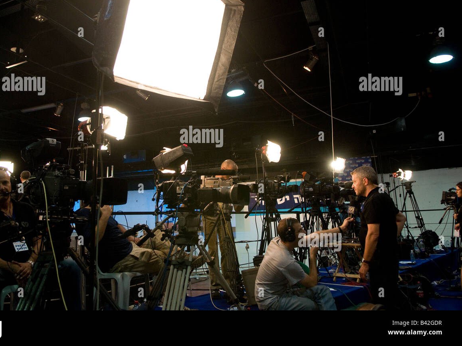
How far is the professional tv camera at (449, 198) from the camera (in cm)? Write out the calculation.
Edges: (440, 200), (456, 200)
Actual span ≈ 25.2 cm
Span in the image = 456 − 440 = 16 px
Focal length ≈ 300 px
Depth = focal length × actual span / span in the image = 300 × 25.2 / 16 = 472.5 cm
